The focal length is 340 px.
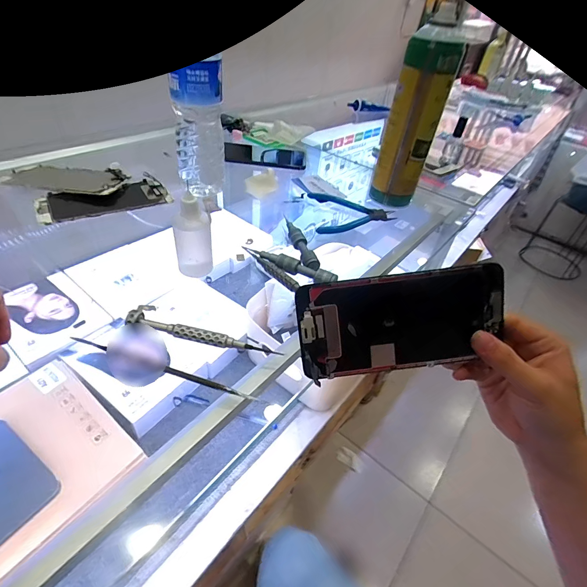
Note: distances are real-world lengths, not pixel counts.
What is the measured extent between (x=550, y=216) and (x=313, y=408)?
2.050 metres

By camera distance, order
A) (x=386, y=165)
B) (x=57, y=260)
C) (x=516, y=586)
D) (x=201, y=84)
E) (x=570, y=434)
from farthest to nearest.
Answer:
(x=516, y=586), (x=57, y=260), (x=386, y=165), (x=201, y=84), (x=570, y=434)

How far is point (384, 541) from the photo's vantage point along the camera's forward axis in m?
1.010

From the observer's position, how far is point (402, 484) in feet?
3.570

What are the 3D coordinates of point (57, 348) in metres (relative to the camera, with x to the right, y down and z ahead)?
(-0.366, 0.086, 0.533)

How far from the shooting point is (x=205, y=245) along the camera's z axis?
0.336m

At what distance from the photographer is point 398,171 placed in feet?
1.512

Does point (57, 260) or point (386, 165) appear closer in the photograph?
point (386, 165)

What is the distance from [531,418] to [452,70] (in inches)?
14.51

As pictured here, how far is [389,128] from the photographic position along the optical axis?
17.80 inches

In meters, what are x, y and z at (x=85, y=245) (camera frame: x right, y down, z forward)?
(-0.437, -0.100, 0.723)

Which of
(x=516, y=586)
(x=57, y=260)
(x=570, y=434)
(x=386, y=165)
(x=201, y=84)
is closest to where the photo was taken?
(x=570, y=434)

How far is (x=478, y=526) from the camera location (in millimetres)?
998

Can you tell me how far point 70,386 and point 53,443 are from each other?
7.8 cm

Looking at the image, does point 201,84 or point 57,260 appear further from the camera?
point 57,260

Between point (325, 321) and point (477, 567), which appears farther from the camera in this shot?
point (477, 567)

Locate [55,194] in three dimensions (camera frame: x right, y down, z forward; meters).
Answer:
(-0.298, -0.124, 0.431)

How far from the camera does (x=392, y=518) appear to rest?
1.046m

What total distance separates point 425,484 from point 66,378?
41.71 inches

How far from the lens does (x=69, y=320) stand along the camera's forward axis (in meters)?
0.575

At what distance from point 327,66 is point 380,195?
58.5 centimetres

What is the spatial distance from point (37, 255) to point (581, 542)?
88.6 cm

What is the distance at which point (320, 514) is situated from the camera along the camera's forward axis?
41.07 inches
